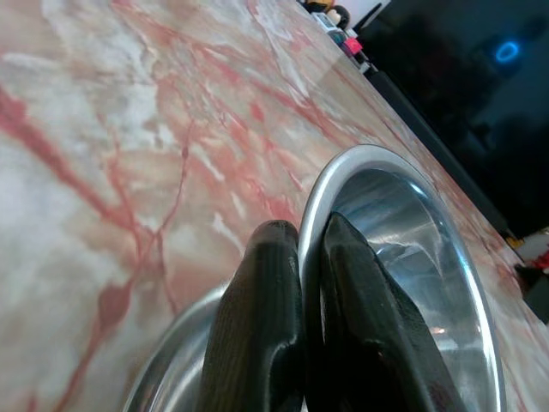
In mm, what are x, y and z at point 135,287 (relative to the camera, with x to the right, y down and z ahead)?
(-71, 41, 172)

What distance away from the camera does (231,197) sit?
25.6 cm

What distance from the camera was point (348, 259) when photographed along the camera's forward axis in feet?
0.23

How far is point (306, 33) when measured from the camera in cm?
66.0

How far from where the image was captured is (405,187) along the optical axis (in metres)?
0.14

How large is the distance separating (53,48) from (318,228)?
0.24 m

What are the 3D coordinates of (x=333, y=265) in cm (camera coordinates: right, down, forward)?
(1.2, 1.3, 7.3)

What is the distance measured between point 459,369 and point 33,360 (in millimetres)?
173

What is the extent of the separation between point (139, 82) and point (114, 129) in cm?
6.1

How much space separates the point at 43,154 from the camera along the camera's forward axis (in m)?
0.18

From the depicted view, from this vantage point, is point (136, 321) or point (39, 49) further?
point (39, 49)

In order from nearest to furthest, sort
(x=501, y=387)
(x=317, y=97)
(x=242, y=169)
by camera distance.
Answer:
1. (x=501, y=387)
2. (x=242, y=169)
3. (x=317, y=97)

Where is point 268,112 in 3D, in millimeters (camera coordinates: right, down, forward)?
(-9, -100, 371)

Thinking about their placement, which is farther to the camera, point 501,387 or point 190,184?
point 190,184

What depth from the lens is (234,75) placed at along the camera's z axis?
1.213 ft

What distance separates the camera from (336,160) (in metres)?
0.10

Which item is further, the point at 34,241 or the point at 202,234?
the point at 202,234

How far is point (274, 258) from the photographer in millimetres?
71

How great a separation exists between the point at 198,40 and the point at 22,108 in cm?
21.9

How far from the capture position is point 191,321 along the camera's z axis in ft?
0.58

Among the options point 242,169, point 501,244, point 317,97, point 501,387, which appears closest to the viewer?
point 501,387

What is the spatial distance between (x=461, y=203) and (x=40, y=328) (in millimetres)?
716

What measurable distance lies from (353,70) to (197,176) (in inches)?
23.81
